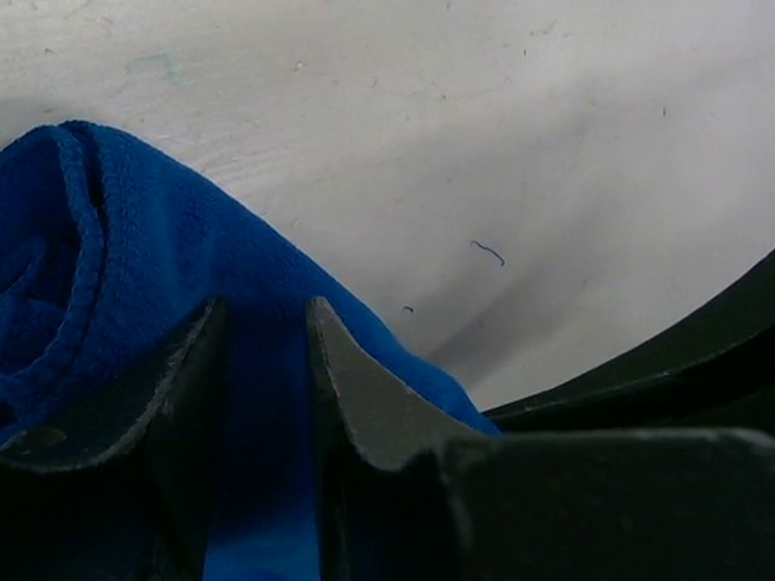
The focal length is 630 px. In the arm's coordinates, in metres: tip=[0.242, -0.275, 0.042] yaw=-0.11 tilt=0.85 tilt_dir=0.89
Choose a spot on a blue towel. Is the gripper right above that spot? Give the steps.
Blue towel: pixel (82, 246)
Going straight down, the gripper lands at: (259, 303)
Error right in the picture ≈ -0.040 m
Error up in the picture ≈ 0.018 m
Picture right, in the arm's axes = (cos(yaw), sin(yaw)) = (cos(-0.11), sin(-0.11)) = (0.994, -0.110)
Picture up, in the arm's axes = (-sin(yaw), cos(yaw)) = (0.110, 0.994)
Move = error right * picture right + error up * picture up = -0.040 * (0.994, -0.110) + 0.018 * (0.110, 0.994) = (-0.038, 0.022) m
Goal = tip + move = (0.242, -0.275) + (-0.038, 0.022) = (0.204, -0.253) m
Length of the move = sqrt((-0.038)^2 + 0.022^2) = 0.044 m
Lined up (within 0.02 m)? 0.044 >= 0.02, so no
